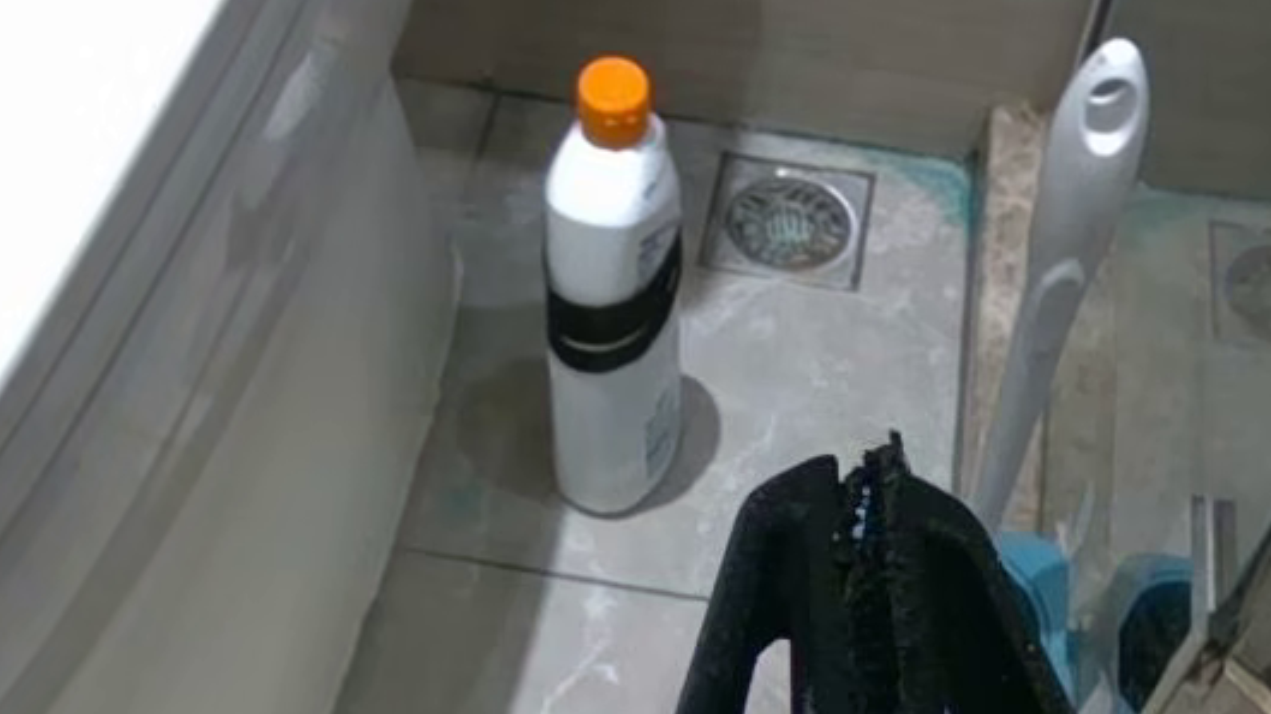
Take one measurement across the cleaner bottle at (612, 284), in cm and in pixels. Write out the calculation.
True size ≈ 6.2 cm
Edges: (544, 284), (681, 284)
Apparent size = 681 − 544 = 137 px
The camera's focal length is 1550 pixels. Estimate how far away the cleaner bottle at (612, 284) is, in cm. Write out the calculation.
Distance from the camera = focal length × true size ÷ apparent size = 1550 × 6.2 ÷ 137 = 70.1 cm
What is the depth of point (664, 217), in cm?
67.4
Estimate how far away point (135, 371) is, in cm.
39.7
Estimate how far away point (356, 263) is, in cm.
69.7
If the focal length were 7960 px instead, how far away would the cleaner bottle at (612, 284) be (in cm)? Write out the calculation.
Distance from the camera = focal length × true size ÷ apparent size = 7960 × 6.2 ÷ 137 = 360.2 cm
